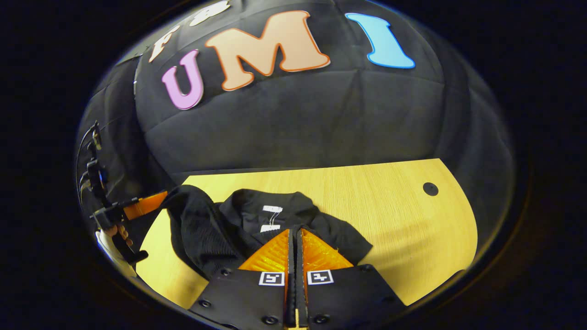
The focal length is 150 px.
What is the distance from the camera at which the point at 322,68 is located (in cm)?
31.0

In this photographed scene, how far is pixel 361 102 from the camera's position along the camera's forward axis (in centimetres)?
35.4

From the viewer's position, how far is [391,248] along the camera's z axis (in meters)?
0.217

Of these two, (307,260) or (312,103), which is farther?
(312,103)

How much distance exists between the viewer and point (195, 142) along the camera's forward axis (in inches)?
23.00

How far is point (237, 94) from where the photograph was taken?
41.1 centimetres

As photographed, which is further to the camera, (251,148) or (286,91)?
(251,148)

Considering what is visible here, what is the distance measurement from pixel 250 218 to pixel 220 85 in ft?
1.657

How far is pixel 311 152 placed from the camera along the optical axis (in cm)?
51.5

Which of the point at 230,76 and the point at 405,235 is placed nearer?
the point at 405,235

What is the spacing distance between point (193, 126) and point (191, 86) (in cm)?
21.0

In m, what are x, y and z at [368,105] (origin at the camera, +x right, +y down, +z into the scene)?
(0.236, -0.252, 0.354)

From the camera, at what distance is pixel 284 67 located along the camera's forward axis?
12.82 inches

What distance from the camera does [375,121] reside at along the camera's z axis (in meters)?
0.381

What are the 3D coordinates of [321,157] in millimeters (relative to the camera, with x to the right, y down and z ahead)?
(115, -90, 520)

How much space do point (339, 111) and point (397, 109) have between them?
0.640 ft

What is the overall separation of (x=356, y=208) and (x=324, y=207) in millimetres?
76

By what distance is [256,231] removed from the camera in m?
0.338

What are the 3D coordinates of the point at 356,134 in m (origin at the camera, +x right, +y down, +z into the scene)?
(0.213, -0.165, 0.429)

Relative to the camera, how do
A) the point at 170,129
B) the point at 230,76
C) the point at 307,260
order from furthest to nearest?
the point at 170,129 > the point at 230,76 > the point at 307,260

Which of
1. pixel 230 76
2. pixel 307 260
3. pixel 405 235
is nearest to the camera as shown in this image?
pixel 307 260

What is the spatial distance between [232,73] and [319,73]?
0.917ft

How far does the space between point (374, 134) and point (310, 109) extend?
0.731 feet
